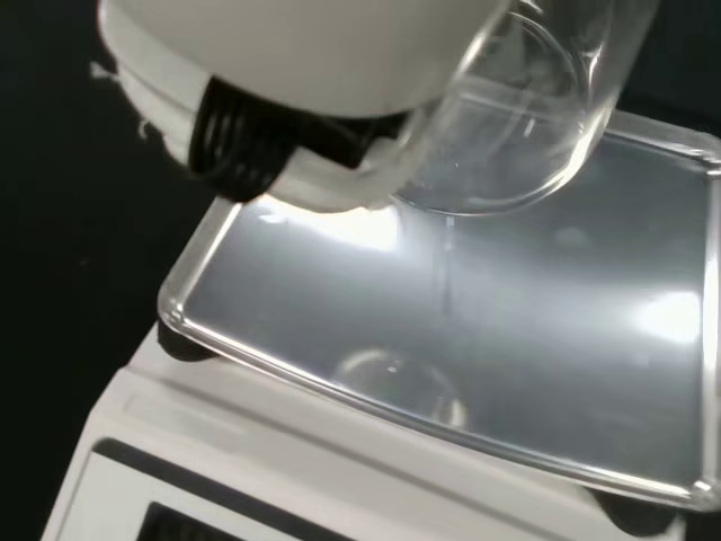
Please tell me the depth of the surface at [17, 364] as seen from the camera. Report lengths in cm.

About 28.8cm.

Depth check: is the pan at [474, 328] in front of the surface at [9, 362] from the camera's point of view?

Yes.

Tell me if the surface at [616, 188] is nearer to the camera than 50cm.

Yes.

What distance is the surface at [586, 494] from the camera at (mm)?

About 214mm.

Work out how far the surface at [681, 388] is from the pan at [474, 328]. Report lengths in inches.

About 2.7in.

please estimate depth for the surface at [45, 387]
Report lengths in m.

About 0.284m.

